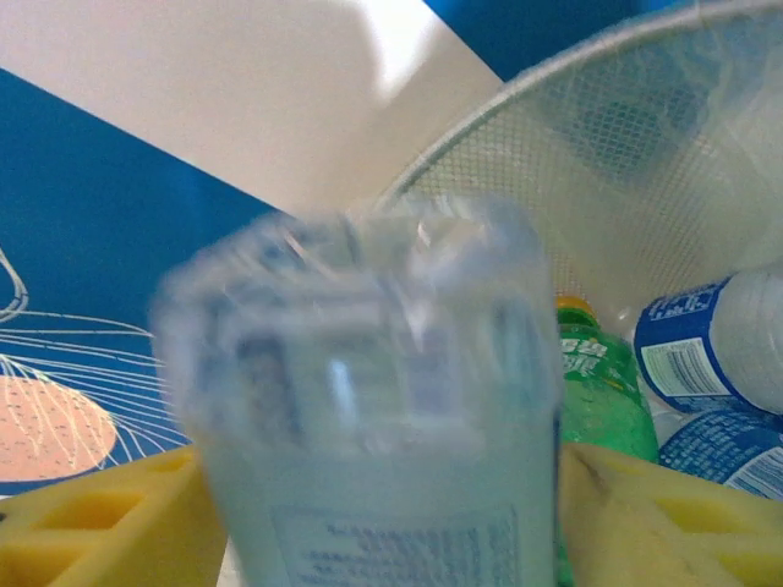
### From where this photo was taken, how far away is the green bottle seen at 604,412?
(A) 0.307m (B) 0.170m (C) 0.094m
B

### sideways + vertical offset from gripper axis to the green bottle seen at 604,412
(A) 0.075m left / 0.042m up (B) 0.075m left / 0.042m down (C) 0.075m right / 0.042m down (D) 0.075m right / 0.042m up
C

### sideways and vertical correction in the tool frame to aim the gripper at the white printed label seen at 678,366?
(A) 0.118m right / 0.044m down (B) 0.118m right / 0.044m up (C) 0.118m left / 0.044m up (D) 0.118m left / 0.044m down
A

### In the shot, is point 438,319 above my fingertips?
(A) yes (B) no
A

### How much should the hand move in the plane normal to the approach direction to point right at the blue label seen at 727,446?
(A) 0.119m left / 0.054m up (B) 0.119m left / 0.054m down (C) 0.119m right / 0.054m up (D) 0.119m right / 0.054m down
D

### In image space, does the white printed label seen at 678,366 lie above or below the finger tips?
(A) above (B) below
A

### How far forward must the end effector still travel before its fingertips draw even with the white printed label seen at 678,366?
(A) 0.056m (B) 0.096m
B

